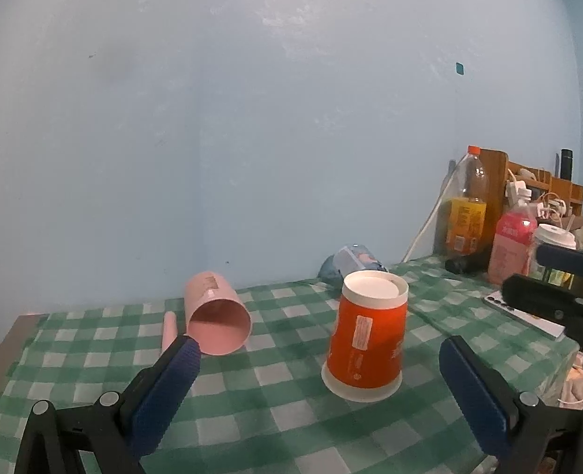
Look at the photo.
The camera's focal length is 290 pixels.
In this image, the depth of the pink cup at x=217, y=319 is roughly 358 mm.
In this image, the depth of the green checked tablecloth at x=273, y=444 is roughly 190 mm.
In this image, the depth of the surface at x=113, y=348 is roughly 287 mm.
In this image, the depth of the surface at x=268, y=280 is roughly 495 mm.
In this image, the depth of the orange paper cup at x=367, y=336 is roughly 218 mm.
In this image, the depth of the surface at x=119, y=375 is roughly 246 mm.
